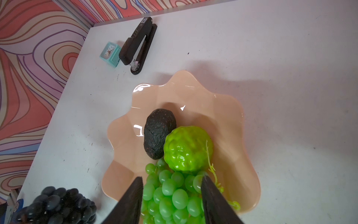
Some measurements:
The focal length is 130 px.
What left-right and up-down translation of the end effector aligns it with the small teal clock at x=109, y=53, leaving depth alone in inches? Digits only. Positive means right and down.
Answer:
(-7.6, -2.4)
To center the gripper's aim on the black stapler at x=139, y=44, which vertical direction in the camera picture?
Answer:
up
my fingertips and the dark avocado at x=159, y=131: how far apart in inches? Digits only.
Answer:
4.6
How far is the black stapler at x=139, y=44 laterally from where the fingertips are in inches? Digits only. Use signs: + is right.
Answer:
-3.3
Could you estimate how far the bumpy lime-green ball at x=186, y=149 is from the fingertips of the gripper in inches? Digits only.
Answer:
2.8
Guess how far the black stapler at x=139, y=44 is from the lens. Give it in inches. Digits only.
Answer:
13.3
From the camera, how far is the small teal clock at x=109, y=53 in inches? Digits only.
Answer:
15.5
